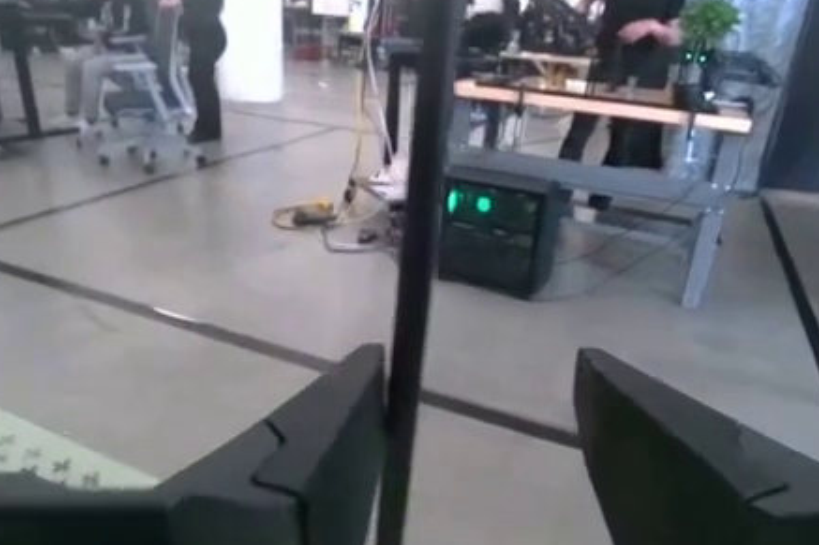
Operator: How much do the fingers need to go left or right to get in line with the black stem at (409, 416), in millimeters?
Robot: 13 to the left
